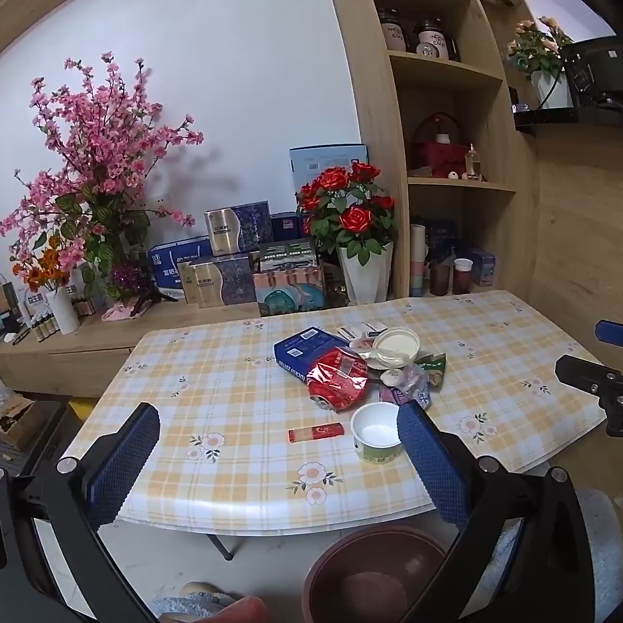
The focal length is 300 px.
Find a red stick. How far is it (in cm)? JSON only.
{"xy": [317, 432], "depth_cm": 43.3}
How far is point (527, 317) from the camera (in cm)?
61.8
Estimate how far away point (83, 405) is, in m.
1.062
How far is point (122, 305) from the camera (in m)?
1.129
